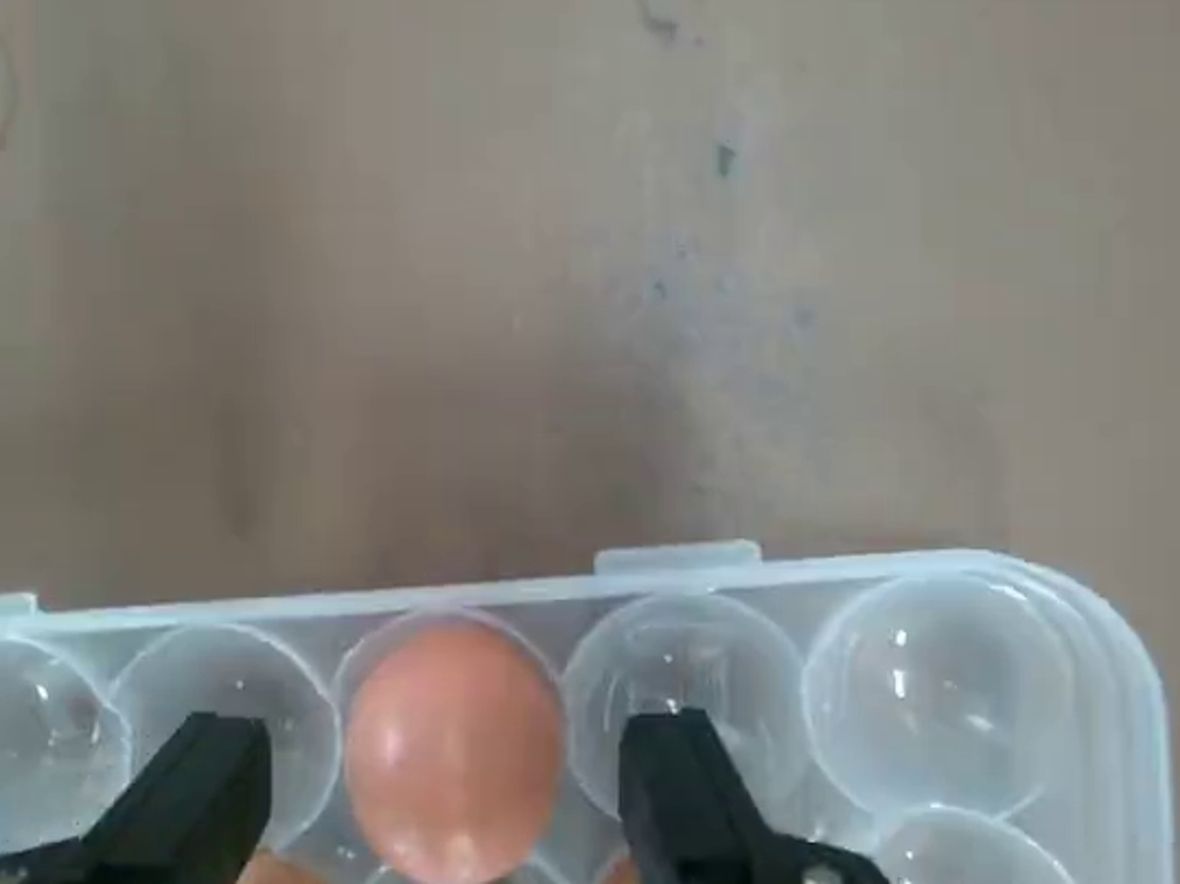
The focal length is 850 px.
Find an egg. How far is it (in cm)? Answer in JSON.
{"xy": [452, 740], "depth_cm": 14.9}
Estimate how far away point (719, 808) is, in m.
0.104
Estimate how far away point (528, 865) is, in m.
0.177
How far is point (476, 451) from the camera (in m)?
0.194
